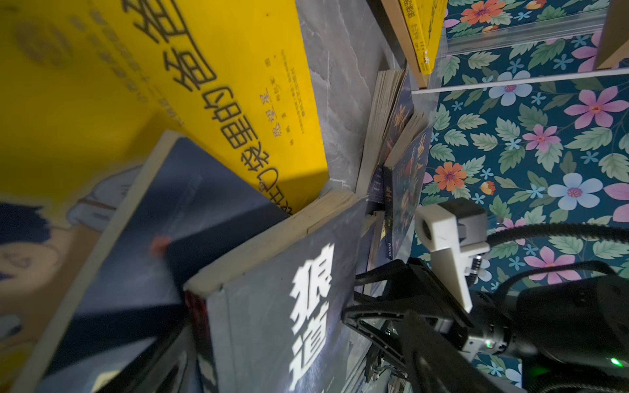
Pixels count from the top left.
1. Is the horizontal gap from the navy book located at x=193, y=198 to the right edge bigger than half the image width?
Yes.
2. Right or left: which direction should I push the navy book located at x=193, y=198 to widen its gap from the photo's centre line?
Left.
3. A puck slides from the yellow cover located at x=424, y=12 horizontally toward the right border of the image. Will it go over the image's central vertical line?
No.
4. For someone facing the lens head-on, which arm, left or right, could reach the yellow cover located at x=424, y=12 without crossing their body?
Left.
